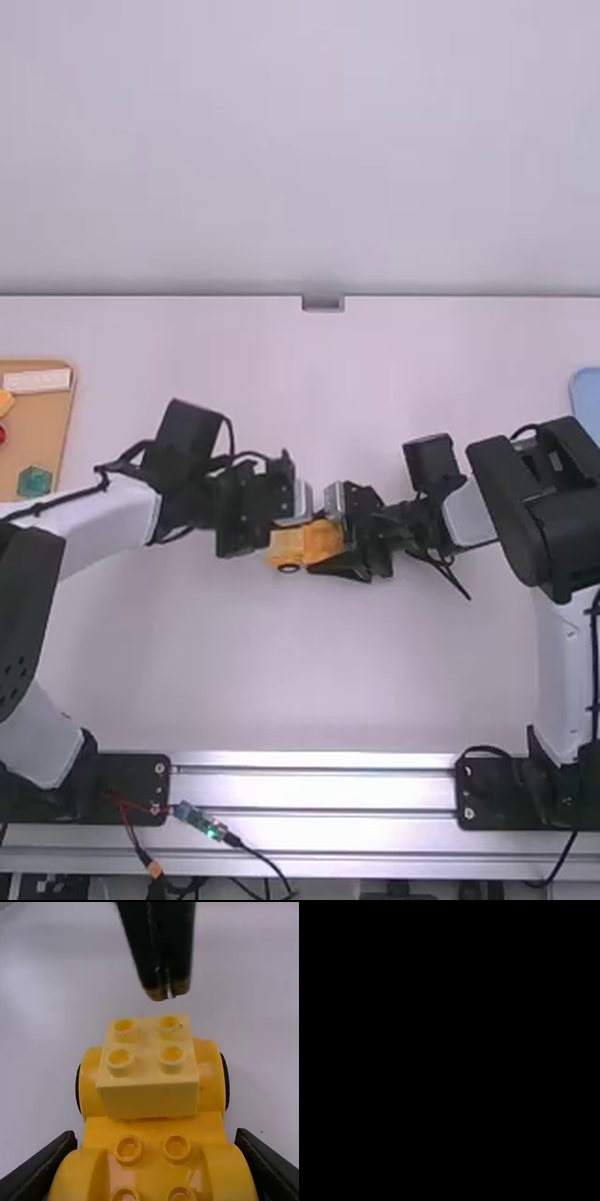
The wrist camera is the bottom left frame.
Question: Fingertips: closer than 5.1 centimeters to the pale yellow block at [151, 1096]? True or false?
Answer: true

